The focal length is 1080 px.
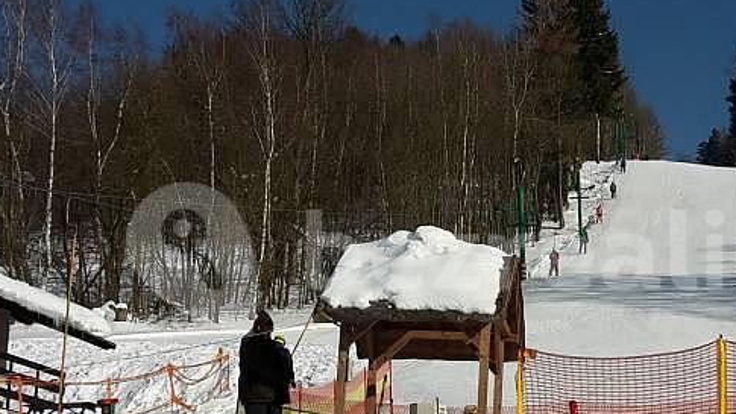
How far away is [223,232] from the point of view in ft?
153

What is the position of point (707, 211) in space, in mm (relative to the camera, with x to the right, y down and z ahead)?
(17172, 184, 52965)

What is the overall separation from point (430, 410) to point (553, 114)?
1802 inches

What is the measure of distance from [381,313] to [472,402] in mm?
8073

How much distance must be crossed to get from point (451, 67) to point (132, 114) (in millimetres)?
18200

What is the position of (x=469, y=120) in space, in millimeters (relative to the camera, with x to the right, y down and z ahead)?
(4944, -4194, 52264)

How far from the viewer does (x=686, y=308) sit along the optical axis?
94.4 ft

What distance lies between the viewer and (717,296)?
30708 millimetres

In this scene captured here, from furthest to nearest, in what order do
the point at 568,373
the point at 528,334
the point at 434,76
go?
1. the point at 434,76
2. the point at 528,334
3. the point at 568,373

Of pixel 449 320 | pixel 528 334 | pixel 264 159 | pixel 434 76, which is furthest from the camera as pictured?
pixel 434 76

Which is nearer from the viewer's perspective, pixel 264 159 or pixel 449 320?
pixel 449 320

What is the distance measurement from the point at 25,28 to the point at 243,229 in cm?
1142

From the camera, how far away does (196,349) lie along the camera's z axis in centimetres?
2974

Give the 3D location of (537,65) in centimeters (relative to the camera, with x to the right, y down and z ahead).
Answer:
(911, -758, 5751)

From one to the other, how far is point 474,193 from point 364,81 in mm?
8381

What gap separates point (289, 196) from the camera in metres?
46.3

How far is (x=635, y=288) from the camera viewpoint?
33.8m

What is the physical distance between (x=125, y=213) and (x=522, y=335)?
3093 cm

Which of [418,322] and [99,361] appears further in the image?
[99,361]

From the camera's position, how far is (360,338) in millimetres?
14139

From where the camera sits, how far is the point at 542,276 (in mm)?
38950

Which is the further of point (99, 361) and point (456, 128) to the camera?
point (456, 128)

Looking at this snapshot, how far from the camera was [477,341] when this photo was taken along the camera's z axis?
1351 cm
